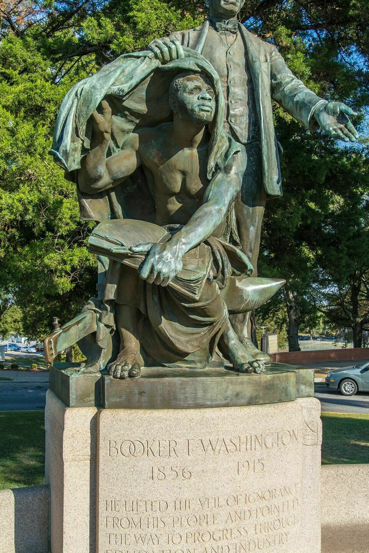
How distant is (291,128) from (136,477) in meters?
11.4

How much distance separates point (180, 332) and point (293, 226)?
10019 mm

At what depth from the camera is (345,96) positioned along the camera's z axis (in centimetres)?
1296

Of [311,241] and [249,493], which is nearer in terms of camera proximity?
[249,493]

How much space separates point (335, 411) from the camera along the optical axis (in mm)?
13636

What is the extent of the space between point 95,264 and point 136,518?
1011cm

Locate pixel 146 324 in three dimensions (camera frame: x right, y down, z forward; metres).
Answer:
(-0.21, 0.27, 3.44)

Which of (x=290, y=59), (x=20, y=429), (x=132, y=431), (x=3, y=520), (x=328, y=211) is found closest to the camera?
(x=132, y=431)

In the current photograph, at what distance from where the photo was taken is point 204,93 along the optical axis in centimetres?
343

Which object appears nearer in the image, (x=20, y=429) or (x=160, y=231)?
(x=160, y=231)

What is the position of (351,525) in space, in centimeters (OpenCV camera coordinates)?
(111, 166, 406)

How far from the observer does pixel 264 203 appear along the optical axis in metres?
4.30

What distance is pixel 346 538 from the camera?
388 cm

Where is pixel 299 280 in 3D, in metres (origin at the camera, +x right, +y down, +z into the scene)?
(2.78, 0.09, 14.65)

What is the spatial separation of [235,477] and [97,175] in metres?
1.88

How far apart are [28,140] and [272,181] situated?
30.3ft

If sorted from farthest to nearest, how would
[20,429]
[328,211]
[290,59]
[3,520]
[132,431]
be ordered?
1. [328,211]
2. [290,59]
3. [20,429]
4. [3,520]
5. [132,431]

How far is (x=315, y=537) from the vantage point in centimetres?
345

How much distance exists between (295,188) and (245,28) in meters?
9.61

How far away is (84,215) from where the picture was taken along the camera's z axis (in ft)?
12.6

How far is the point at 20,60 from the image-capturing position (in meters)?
14.1

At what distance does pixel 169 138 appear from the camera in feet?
12.0
